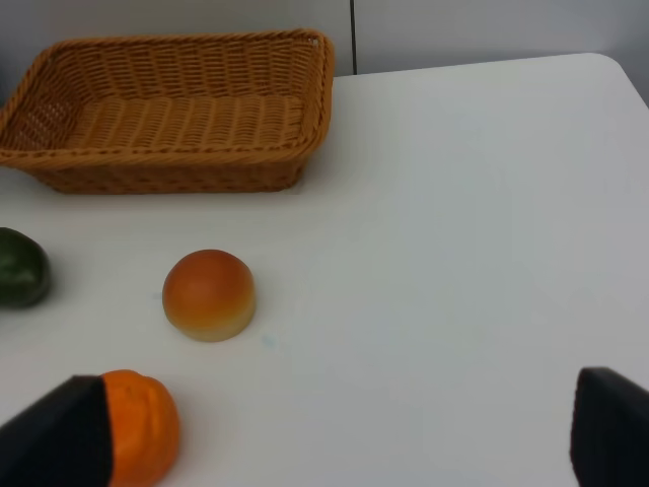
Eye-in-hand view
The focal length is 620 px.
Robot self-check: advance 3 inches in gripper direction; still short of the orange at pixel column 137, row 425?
yes
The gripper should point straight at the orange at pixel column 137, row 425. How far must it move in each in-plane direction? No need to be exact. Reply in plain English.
To line the gripper up with the orange at pixel column 137, row 425, it should move 4 inches left and 6 inches down.
